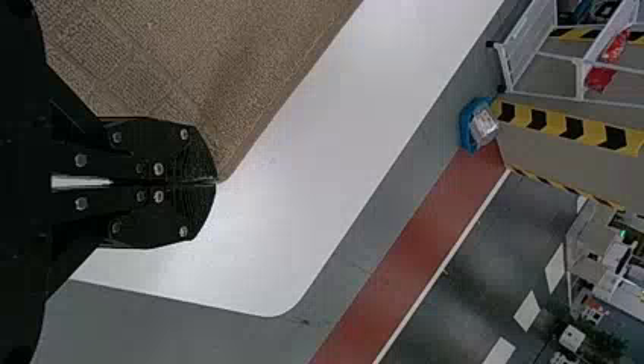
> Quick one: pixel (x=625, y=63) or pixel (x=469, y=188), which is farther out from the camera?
Pixel (x=469, y=188).
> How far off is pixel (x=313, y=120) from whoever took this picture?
About 33 cm.
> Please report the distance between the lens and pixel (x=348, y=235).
About 177 cm.
